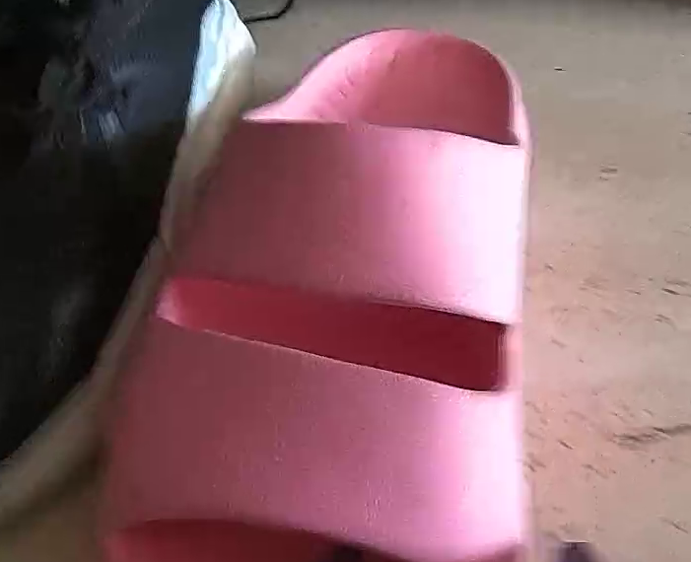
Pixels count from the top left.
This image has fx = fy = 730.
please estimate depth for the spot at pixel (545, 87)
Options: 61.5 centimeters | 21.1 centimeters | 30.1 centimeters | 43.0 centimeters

30.1 centimeters

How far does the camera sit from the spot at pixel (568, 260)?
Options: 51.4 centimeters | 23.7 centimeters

23.7 centimeters

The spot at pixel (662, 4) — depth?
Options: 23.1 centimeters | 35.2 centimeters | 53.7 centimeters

35.2 centimeters

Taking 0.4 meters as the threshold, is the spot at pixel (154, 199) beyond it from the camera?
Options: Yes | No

No

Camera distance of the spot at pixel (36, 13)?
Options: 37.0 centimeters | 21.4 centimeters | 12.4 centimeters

21.4 centimeters

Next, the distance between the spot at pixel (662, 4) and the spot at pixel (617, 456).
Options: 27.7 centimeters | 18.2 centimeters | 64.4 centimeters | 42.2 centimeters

27.7 centimeters

